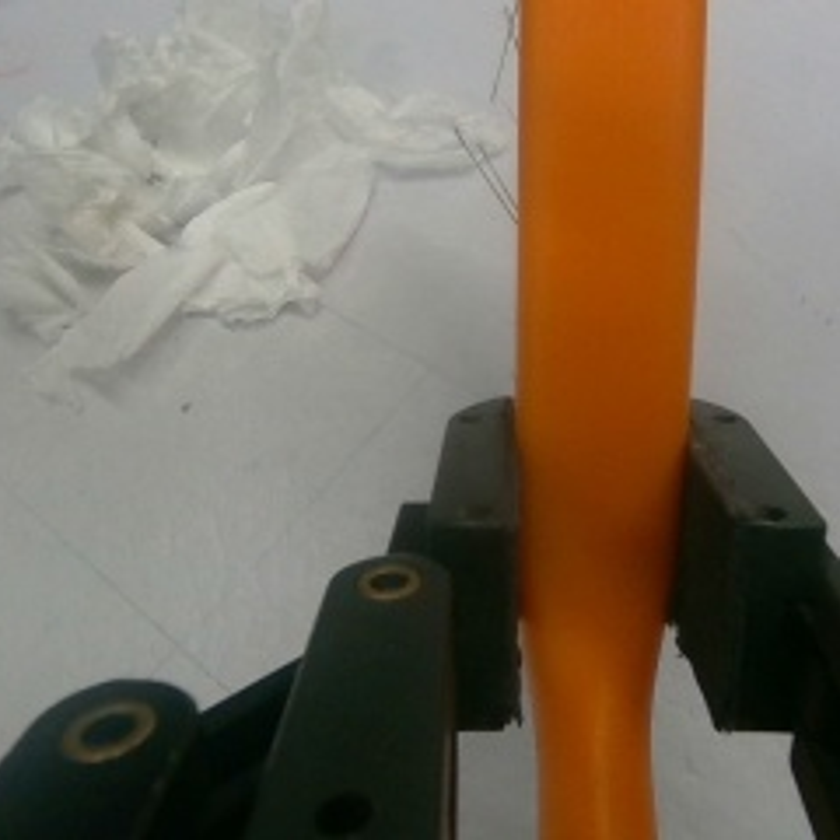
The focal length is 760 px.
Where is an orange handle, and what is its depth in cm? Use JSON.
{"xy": [610, 50], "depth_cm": 8.2}
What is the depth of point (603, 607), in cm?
9.2
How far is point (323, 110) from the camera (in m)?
0.27
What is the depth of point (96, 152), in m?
0.26
